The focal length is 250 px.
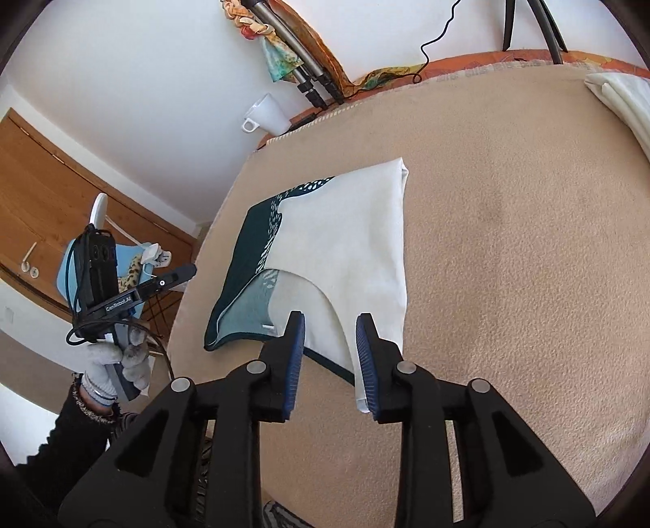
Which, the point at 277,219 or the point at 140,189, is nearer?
the point at 277,219

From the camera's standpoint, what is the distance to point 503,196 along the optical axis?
15.8 cm

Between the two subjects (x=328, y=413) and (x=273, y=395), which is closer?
(x=273, y=395)

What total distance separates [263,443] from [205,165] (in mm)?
988

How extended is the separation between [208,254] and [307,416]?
388 mm

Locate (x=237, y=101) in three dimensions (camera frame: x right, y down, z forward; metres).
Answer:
(-0.233, -0.413, 0.534)

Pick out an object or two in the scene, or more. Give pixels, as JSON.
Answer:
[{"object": "blue chair", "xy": [68, 268]}]

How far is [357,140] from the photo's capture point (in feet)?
1.02

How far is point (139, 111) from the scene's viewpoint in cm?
59.0

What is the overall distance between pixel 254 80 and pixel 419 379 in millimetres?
630

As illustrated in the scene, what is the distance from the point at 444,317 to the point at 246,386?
0.451 feet

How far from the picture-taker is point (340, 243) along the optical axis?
0.23 m

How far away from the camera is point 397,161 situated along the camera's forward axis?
0.23m

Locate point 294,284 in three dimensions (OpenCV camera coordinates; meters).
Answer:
(-0.031, 0.026, 0.243)

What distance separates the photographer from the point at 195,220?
1.59 m

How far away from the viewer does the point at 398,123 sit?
0.902 ft

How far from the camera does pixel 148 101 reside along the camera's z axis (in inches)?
21.39
